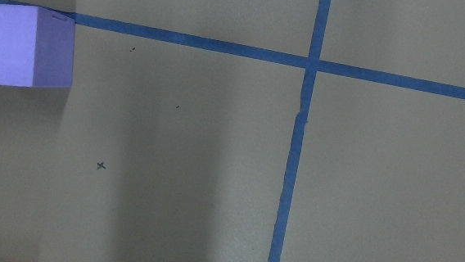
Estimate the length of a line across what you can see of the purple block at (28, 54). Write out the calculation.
Physical size ≈ 5.9 cm
Edges: (27, 86), (30, 6)
Size in pixels = sqrt((30 - 27)^2 + (86 - 6)^2) = 80 px
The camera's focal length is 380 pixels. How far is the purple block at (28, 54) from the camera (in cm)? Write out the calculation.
Distance from the camera = focal length * physical size / size in pixels = 380 * 5.9 / 80 = 28.0 cm
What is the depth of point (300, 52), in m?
0.33
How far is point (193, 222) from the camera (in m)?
0.33
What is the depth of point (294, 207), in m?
0.33
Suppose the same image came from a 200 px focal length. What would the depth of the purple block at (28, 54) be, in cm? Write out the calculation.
Distance from the camera = focal length * physical size / size in pixels = 200 * 5.9 / 80 = 14.8 cm
